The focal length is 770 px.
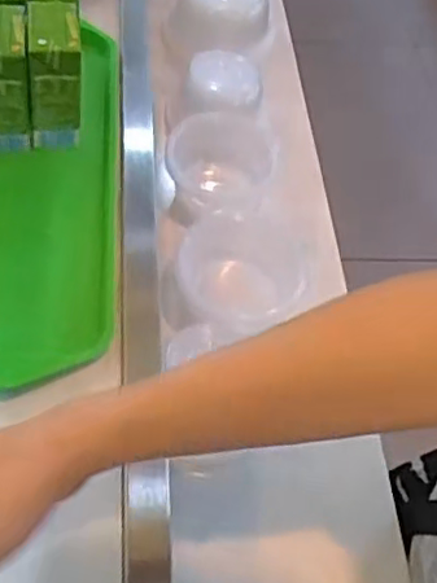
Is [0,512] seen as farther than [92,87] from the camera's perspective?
No

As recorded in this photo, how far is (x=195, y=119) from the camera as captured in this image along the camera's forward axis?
2.493ft

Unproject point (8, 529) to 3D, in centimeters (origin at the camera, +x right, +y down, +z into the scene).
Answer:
(-9.5, 10.7, 34.8)

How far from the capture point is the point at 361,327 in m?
0.373

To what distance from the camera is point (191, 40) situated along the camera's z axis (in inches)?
35.58

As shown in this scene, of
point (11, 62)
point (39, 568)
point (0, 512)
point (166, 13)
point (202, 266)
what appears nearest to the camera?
point (0, 512)

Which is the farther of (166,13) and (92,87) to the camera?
(166,13)

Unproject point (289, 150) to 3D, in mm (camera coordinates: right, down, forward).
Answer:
(78, -155, 839)

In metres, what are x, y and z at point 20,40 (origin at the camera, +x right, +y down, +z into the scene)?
(-0.151, -0.192, 0.568)

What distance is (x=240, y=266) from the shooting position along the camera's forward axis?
28.54 inches

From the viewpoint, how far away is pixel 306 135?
91.7cm

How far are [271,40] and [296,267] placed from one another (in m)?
0.332

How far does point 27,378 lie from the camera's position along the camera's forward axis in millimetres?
514

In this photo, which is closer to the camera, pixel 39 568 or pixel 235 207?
pixel 39 568

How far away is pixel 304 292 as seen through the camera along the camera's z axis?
29.09 inches

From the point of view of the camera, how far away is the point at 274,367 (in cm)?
37.9

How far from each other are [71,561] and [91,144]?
34.3 cm

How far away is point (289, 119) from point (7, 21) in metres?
0.424

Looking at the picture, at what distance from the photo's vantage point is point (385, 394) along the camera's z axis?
387 mm

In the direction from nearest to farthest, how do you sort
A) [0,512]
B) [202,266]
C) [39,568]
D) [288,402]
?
[0,512] < [288,402] < [39,568] < [202,266]

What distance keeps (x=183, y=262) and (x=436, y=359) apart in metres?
0.305

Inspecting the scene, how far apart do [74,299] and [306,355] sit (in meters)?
0.292
